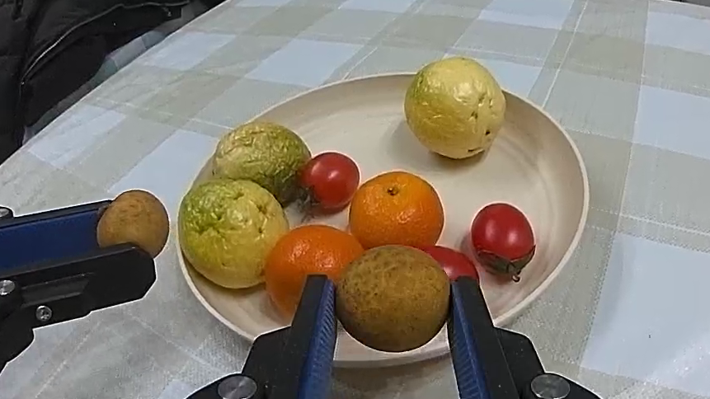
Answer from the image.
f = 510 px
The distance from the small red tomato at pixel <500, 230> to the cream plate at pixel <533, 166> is 7.2cm.
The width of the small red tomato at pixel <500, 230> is 3.0cm.
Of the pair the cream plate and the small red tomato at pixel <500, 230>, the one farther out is the cream plate.
